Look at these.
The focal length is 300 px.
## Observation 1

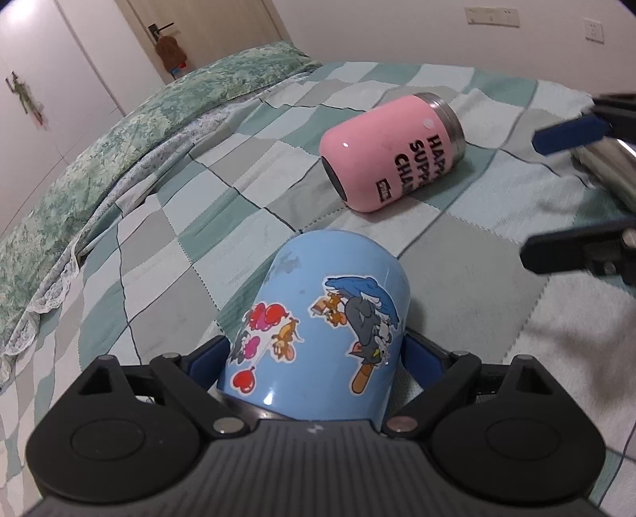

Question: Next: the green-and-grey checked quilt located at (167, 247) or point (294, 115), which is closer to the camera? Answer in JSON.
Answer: {"answer": "green-and-grey checked quilt located at (167, 247)"}

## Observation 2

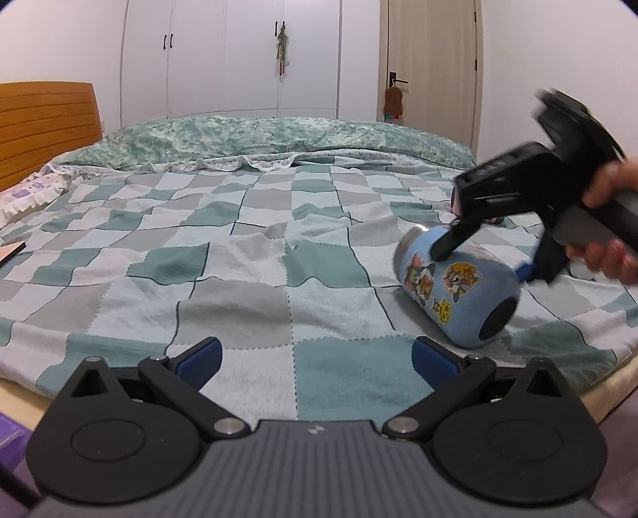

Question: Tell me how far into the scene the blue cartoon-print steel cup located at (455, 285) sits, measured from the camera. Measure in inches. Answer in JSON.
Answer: {"answer_in": 8.3}

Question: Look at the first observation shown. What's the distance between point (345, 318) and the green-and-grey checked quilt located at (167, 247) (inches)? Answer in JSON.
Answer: {"answer_in": 12.3}

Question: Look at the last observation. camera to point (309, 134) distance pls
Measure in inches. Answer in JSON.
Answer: {"answer_in": 38.7}

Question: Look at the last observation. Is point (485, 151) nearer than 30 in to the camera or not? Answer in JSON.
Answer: {"answer": false}

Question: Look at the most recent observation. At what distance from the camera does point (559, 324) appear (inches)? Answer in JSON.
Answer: {"answer_in": 9.3}

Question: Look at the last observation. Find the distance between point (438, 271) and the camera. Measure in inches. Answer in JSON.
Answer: {"answer_in": 9.0}

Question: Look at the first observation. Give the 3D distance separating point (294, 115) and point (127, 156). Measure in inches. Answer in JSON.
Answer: {"answer_in": 14.4}

